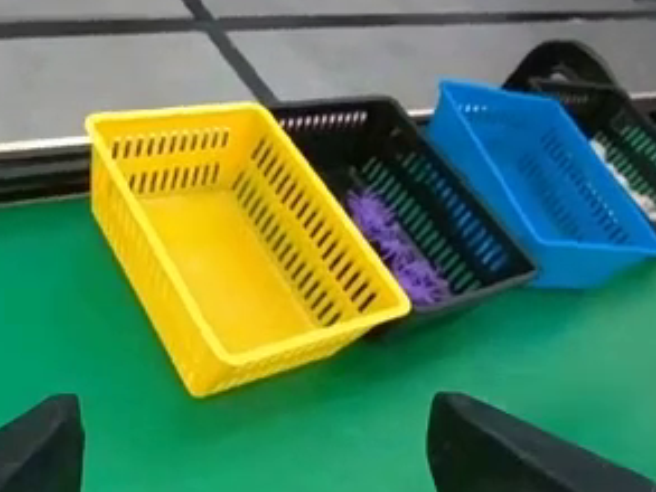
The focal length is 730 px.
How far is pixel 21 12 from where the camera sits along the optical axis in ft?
5.724

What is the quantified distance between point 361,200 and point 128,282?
17.0cm

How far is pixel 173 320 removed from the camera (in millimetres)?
318

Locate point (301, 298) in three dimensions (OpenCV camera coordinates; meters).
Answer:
(-0.015, 0.028, 0.388)

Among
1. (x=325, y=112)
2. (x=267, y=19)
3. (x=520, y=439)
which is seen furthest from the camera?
(x=267, y=19)

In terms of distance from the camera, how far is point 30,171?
0.349 meters

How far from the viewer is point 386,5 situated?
266.1 centimetres

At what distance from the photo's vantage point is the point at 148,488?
0.945ft

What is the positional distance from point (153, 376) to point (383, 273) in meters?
0.119

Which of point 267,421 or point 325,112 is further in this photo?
point 325,112

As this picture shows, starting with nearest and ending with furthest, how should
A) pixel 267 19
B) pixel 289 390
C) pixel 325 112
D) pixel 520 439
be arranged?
pixel 520 439 < pixel 289 390 < pixel 325 112 < pixel 267 19

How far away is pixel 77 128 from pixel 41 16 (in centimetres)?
42.4

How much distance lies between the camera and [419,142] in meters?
0.462

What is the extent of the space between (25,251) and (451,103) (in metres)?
0.295

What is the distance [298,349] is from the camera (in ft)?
1.039

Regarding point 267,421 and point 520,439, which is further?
point 267,421

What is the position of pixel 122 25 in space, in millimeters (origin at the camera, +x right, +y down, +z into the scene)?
(-543, -582, 1891)

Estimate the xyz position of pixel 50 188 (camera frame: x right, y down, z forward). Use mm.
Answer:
(-145, -31, 363)

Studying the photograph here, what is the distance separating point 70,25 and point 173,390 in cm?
170.3

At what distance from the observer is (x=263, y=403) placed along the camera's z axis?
13.60 inches

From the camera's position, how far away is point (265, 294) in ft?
1.263

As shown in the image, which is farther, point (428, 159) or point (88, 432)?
point (428, 159)

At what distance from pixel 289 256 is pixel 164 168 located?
8.1 centimetres
